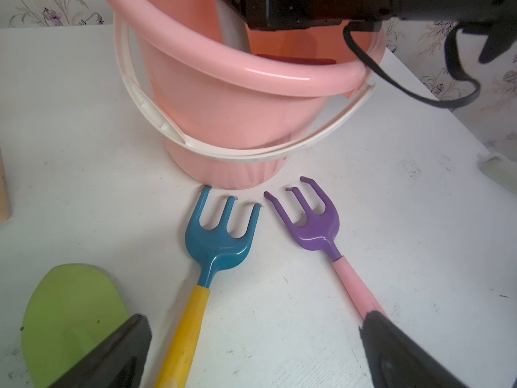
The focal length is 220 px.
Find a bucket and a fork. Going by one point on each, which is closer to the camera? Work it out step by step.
Bucket: at (236, 105), depth ≈ 14.9 cm
Fork: at (315, 235), depth ≈ 27.1 cm
Depths: 14.9 < 27.1
Answer: bucket
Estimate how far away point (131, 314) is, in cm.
20.7
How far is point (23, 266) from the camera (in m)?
0.202
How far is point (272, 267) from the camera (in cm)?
26.0
